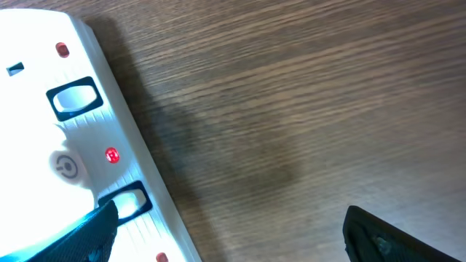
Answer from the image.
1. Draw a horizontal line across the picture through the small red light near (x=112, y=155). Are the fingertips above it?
No.
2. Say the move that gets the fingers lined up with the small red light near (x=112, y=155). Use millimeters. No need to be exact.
Move 55 millimeters left and 15 millimeters up.
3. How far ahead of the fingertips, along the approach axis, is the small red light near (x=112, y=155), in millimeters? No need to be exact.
That'd be 23 millimeters.
